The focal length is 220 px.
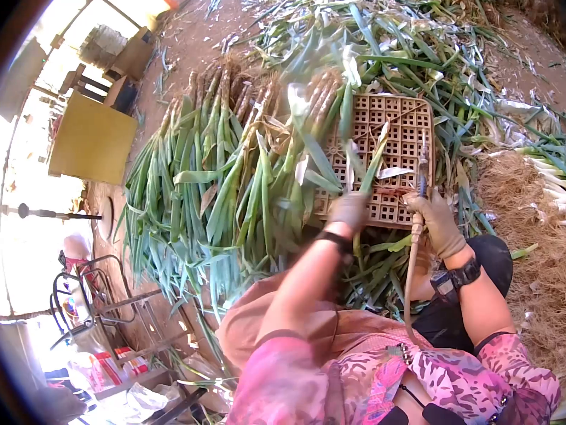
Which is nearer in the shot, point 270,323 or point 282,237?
point 270,323

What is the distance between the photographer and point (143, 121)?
4.936 ft

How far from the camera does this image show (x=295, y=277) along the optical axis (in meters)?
0.361

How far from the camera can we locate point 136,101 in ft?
5.648

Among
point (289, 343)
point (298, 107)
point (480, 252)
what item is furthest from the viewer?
point (298, 107)

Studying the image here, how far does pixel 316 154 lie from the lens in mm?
572

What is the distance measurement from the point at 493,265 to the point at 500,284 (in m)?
0.057

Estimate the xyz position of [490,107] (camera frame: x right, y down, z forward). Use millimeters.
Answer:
(997, -531, 597)

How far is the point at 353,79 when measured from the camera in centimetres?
57.2

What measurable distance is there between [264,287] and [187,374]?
1.184m

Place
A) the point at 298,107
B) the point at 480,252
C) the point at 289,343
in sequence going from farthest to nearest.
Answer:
the point at 298,107 > the point at 480,252 > the point at 289,343

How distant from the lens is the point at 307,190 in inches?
24.01

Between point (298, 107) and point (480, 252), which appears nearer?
point (480, 252)

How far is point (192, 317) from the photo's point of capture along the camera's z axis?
1.112m

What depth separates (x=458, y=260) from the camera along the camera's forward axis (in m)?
0.263

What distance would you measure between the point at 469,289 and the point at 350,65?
737 mm

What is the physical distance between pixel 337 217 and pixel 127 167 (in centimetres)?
181.9

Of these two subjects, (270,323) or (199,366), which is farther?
(199,366)

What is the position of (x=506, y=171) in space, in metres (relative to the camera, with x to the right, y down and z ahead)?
(0.839, -0.165, 0.483)

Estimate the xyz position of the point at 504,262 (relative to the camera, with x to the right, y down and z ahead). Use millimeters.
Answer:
(415, 96, 241)

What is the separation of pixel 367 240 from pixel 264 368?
0.660 meters

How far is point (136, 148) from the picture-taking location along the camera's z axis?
1.477 m

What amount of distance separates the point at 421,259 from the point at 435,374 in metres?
0.595
